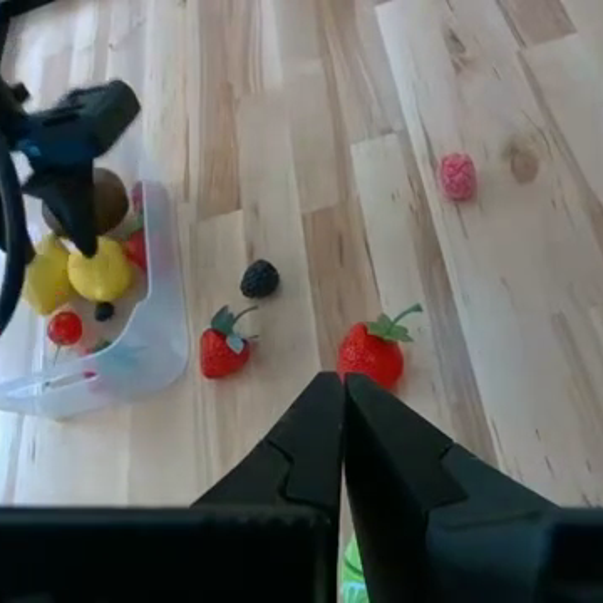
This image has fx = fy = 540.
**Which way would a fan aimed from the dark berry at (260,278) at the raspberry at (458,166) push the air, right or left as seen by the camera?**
Right

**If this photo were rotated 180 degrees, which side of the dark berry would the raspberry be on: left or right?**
Left

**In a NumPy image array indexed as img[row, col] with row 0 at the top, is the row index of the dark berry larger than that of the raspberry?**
Yes

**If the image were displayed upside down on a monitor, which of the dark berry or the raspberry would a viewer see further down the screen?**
The raspberry

